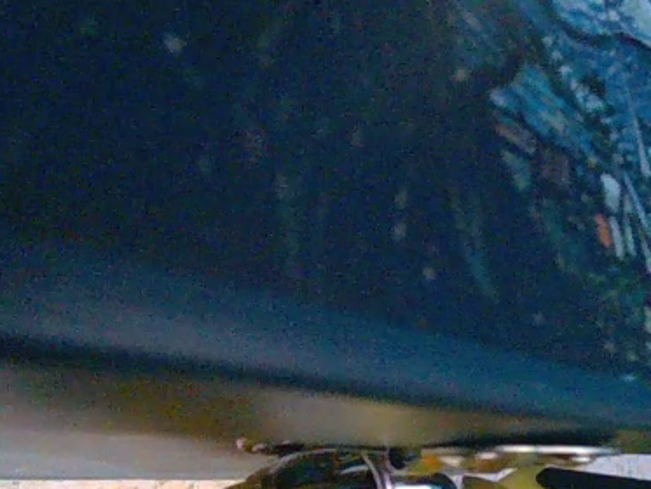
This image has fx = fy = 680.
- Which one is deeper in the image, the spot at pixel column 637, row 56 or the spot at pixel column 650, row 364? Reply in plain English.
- As for the spot at pixel column 650, row 364 and the spot at pixel column 637, row 56, the farther away is the spot at pixel column 637, row 56.
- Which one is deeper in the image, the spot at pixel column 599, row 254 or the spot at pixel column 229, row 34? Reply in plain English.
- As for the spot at pixel column 229, row 34 and the spot at pixel column 599, row 254, the farther away is the spot at pixel column 599, row 254.
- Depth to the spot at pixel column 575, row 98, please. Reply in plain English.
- In this image, the depth of the spot at pixel column 575, row 98 is roughly 7.9 cm.
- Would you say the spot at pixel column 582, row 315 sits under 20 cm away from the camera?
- Yes
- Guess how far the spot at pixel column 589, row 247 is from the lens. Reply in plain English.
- The distance from the camera to the spot at pixel column 589, row 247 is 7.1 cm.
